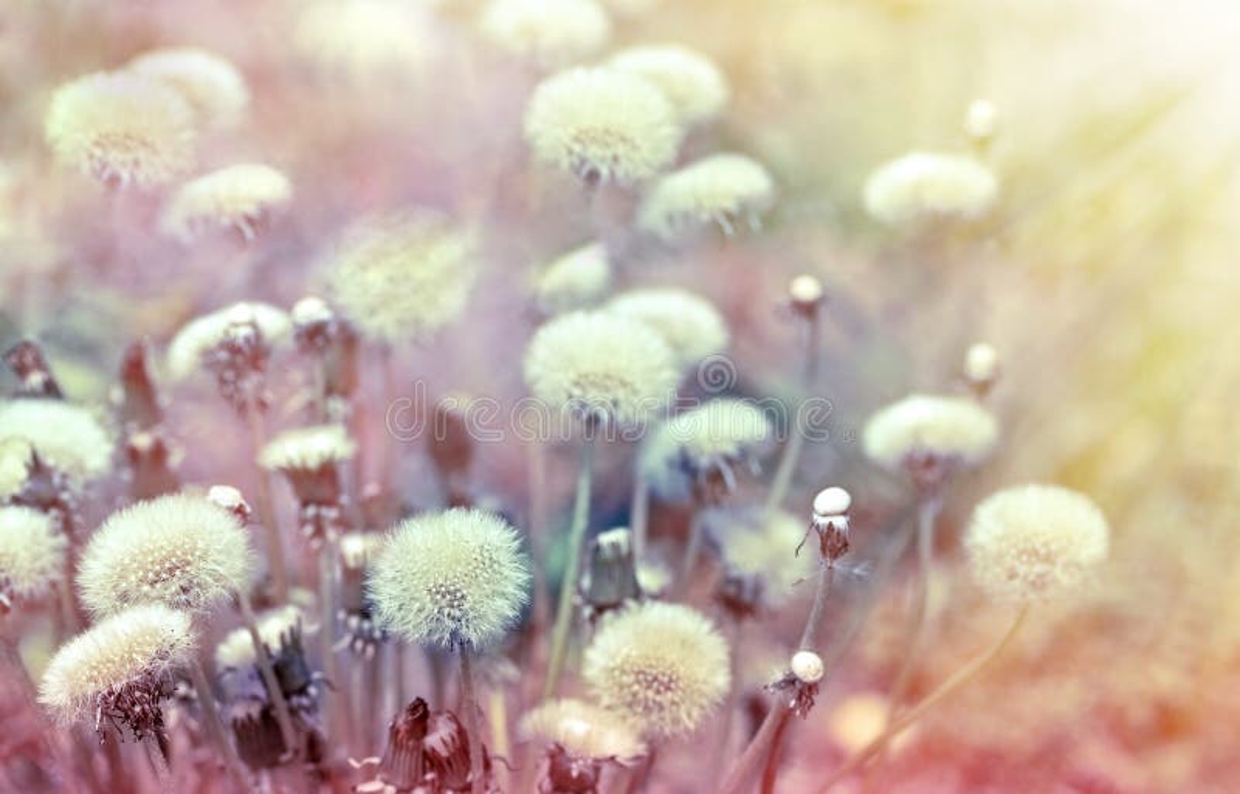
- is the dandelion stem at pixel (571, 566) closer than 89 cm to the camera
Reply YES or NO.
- YES.
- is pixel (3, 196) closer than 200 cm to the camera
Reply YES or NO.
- YES.
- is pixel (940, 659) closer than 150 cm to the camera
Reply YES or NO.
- YES.
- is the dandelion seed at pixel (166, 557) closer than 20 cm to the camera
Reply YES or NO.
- NO.
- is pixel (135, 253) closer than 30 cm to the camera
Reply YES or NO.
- NO.
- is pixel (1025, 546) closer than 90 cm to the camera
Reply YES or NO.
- YES.
